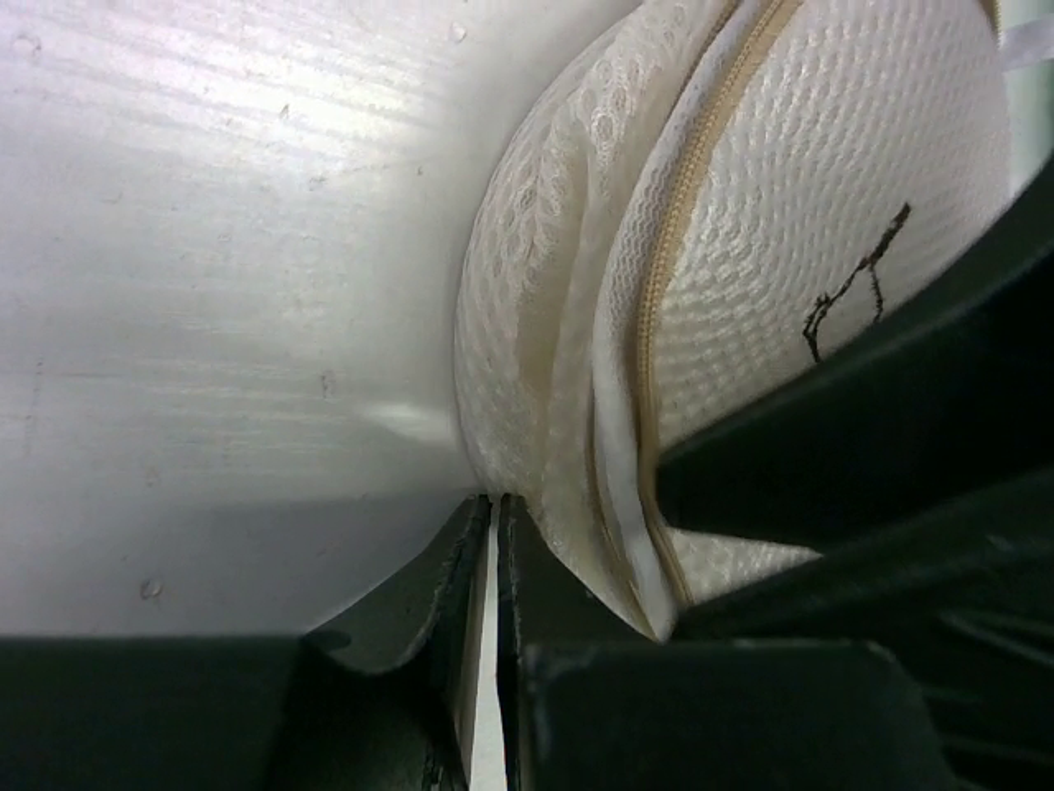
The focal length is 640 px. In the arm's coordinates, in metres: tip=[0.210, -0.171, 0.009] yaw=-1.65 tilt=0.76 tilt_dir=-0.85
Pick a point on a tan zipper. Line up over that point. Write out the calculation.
Tan zipper: at (712, 122)
Where the gripper would land: (502, 506)
Gap right in the picture ≈ 0.033 m
Gap up in the picture ≈ 0.082 m
Picture right, in the arm's axes = (cos(yaw), sin(yaw)) = (cos(-1.65), sin(-1.65)) = (-0.079, -0.997)
Picture up, in the arm's axes = (-sin(yaw), cos(yaw)) = (0.997, -0.079)
Move = gap right × picture right + gap up × picture up = 0.033 × (-0.079, -0.997) + 0.082 × (0.997, -0.079) = (0.079, -0.039) m
Target = tip + move = (0.210, -0.171) + (0.079, -0.039) = (0.289, -0.210) m
Distance to move = √(0.079² + (-0.039)²) = 0.088 m
Already lined up (within 0.02 m)? 0.088 ≥ 0.02, so no
